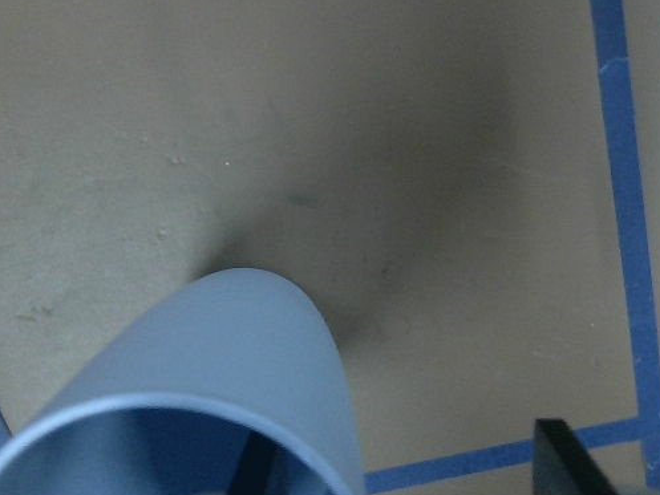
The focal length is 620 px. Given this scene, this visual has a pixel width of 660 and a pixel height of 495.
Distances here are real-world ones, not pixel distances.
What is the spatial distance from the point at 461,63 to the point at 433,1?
0.80 inches

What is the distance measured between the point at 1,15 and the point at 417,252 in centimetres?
15.0

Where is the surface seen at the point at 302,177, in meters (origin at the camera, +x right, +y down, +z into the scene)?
(-0.009, -0.023, 0.203)

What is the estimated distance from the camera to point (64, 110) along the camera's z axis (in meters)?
0.199

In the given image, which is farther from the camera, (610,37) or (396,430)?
(396,430)

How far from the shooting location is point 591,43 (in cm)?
18.8

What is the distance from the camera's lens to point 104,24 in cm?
19.1

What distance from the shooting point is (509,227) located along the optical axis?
0.207 metres

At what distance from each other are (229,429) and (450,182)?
11.2cm

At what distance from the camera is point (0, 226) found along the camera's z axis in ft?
0.693

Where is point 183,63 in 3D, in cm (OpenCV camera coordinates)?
(-4.5, -5.8, 19.4)

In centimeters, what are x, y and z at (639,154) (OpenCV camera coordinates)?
(10.2, -3.1, 19.8)

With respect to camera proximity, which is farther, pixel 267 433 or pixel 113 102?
pixel 113 102

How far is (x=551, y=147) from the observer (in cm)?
19.8

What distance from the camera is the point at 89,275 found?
0.708ft

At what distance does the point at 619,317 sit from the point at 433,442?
0.082 m

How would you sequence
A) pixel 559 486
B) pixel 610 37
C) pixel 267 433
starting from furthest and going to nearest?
pixel 610 37 → pixel 559 486 → pixel 267 433

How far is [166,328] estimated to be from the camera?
0.476ft

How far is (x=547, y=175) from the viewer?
0.201 m

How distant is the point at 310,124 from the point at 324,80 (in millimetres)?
15

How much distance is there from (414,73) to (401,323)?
86 mm

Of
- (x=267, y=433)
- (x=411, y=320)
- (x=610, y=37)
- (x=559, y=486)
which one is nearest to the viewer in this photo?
(x=267, y=433)
